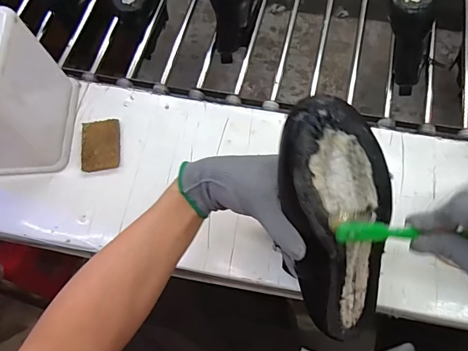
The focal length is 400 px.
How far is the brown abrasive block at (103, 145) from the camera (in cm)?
53.3
